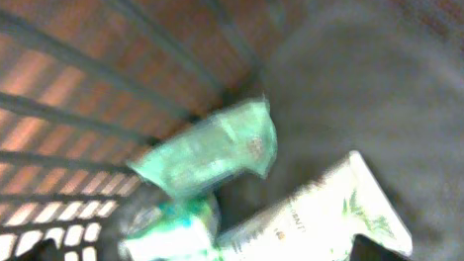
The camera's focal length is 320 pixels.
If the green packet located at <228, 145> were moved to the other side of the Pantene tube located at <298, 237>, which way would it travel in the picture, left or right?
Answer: right
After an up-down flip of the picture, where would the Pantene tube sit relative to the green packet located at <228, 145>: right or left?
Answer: right
